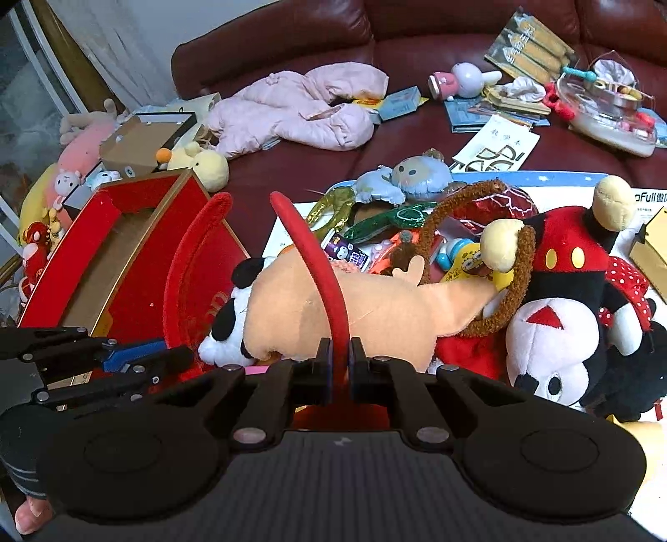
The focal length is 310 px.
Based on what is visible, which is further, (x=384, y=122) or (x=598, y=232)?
(x=384, y=122)

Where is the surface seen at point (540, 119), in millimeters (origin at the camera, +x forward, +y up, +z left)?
(581, 375, -482)

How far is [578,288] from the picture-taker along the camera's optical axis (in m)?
0.179

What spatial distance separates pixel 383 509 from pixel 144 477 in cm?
4.1

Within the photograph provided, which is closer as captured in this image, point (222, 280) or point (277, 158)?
point (222, 280)

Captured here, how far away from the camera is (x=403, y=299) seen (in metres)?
0.234

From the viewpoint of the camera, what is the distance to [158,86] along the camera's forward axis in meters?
1.249

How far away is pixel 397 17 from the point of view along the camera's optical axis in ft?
2.439

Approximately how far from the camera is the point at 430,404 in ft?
0.228

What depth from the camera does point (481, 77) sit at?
67.1 centimetres

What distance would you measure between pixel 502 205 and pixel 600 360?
0.213m

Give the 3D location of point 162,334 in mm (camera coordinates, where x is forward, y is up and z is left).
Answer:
(329, -74, 218)

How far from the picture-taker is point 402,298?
0.235 m

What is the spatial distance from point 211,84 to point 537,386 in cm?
145.1

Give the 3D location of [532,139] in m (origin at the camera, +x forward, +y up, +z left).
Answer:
(0.523, 0.282, -0.398)

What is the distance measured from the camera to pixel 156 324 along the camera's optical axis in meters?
0.319

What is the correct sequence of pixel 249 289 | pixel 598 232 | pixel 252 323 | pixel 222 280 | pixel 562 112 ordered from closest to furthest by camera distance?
1. pixel 598 232
2. pixel 252 323
3. pixel 249 289
4. pixel 222 280
5. pixel 562 112

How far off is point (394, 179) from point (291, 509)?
455mm

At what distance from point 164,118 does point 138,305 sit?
3.042 ft

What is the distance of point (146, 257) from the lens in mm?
295

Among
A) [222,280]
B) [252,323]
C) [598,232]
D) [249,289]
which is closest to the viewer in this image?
[598,232]

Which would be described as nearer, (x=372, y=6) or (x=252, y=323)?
(x=252, y=323)

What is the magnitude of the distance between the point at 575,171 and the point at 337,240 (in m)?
0.505
